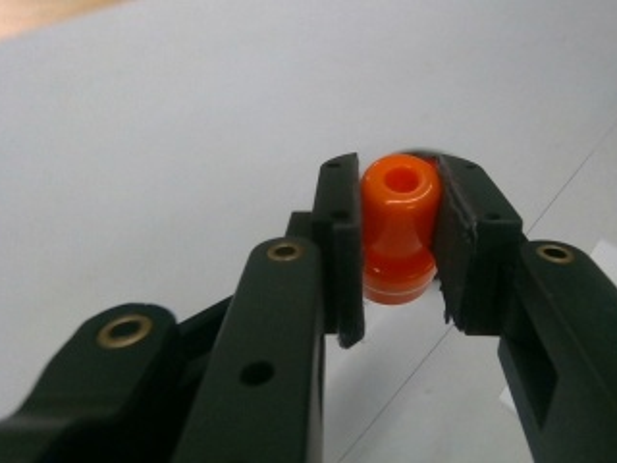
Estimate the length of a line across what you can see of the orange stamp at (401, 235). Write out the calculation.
Actual size ≈ 4.2 cm
Endpoints: (401, 153), (401, 303)
Apparent size = 303 - 153 = 150 px
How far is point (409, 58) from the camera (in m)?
0.281
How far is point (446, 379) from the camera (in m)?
0.158
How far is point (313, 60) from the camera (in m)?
0.265
